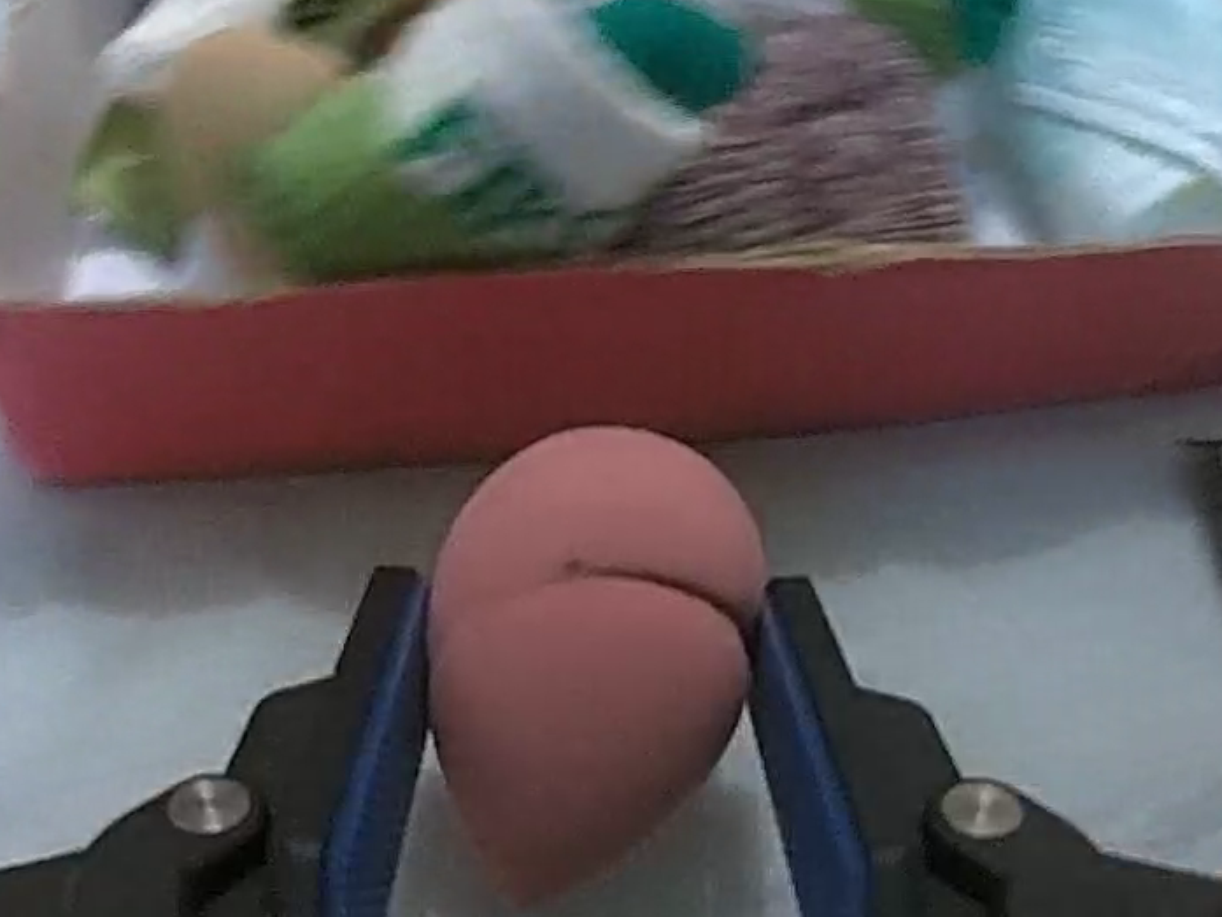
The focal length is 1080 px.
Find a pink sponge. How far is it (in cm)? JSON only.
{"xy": [589, 670], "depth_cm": 10.0}
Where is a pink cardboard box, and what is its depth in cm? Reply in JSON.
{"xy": [679, 358], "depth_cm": 15.5}
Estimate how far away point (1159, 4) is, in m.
0.19
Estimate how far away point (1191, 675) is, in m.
0.15
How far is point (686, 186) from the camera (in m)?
0.17
